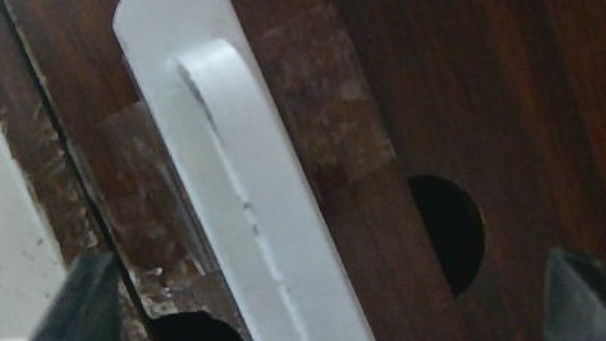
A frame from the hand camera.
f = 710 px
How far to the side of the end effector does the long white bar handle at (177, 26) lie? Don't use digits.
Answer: four centimetres to the left
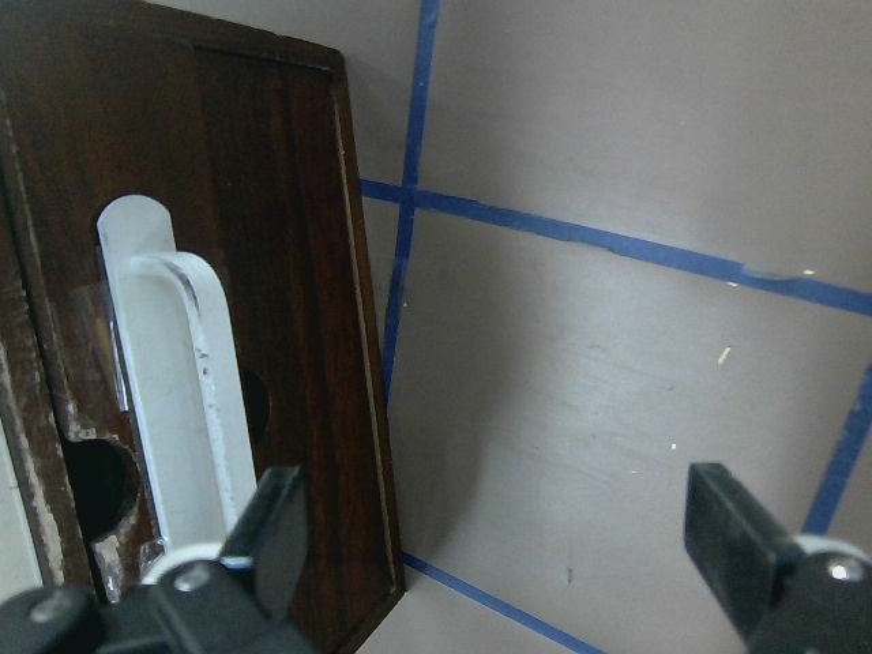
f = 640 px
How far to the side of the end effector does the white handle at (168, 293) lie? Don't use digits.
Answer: eleven centimetres to the left
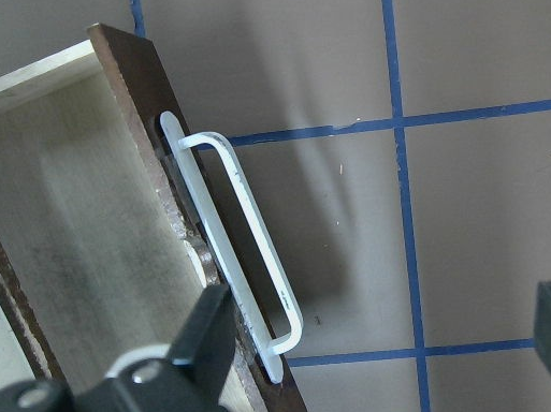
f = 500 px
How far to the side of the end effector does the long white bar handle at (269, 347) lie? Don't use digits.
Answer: seven centimetres to the left
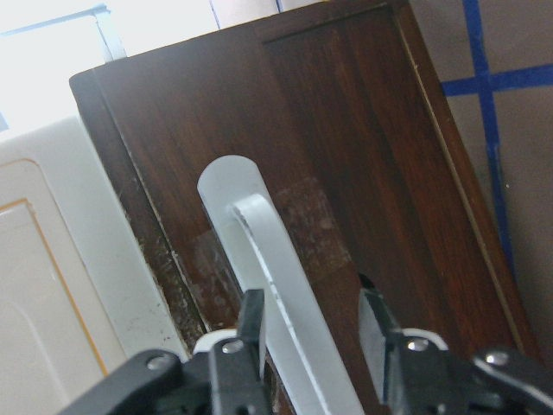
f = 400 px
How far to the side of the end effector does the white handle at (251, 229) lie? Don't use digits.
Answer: three centimetres to the left
